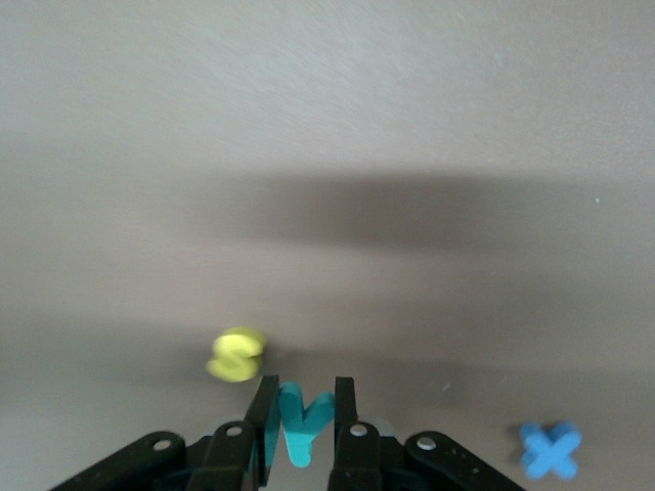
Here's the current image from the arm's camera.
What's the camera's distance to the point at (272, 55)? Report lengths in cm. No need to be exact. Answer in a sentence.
From the viewpoint of this photo, the point at (272, 55) is 16cm away.
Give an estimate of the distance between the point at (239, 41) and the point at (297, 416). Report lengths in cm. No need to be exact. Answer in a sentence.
The real-world distance between the point at (239, 41) and the point at (297, 416) is approximately 15cm.
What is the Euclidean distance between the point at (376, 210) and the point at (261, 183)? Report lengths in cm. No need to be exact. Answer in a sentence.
The actual distance between the point at (376, 210) and the point at (261, 183) is close to 5cm.
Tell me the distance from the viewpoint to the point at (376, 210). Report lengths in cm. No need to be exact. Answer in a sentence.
Along the camera's viewing axis, the point at (376, 210) is 17cm out.
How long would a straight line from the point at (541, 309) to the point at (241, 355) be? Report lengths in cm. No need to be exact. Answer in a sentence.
Measured point to point, the point at (541, 309) and the point at (241, 355) are 14cm apart.
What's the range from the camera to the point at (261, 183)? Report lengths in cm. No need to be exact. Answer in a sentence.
The camera is separated from the point at (261, 183) by 17cm.
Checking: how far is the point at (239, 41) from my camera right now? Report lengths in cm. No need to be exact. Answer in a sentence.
Seen from the camera, the point at (239, 41) lies at a depth of 16cm.
